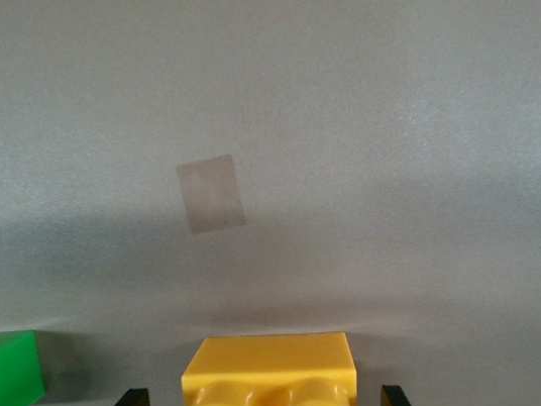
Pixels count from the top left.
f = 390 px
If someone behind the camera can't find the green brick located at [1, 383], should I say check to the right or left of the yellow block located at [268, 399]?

left

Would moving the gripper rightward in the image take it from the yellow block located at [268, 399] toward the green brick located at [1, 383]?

no

